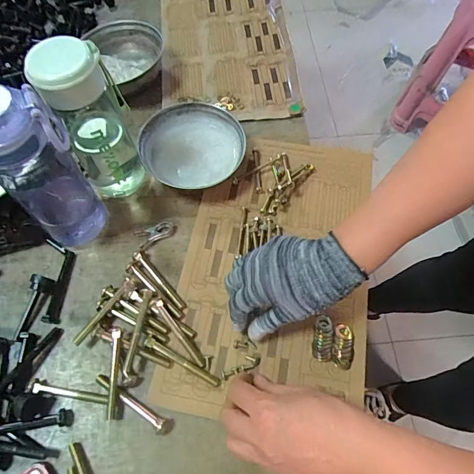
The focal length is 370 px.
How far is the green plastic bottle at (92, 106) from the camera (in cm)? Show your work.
Opposite edges: (47, 38), (139, 189)
True span ≈ 21.2 cm
Apparent span = √((139 - 47)² + (189 - 38)²) = 177 px
Depth = focal length × true span / apparent span = 370 × 21.2 / 177 = 44.3 cm
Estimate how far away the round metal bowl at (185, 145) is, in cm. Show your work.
Opposite edges: (138, 145), (246, 145)
True span ≈ 15.2 cm
Apparent span = 246 - 138 = 108 px
Depth = focal length × true span / apparent span = 370 × 15.2 / 108 = 52.1 cm
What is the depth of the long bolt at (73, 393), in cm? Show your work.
Opposite edges: (31, 386), (108, 398)
True span ≈ 8.6 cm
Apparent span = √((108 - 31)² + (398 - 386)²) = 78 px
Depth = focal length × true span / apparent span = 370 × 8.6 / 78 = 40.8 cm
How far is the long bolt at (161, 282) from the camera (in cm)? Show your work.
Opposite edges: (136, 252), (186, 307)
True span ≈ 9.2 cm
Apparent span = √((186 - 136)² + (307 - 252)²) = 74 px
Depth = focal length × true span / apparent span = 370 × 9.2 / 74 = 46.0 cm
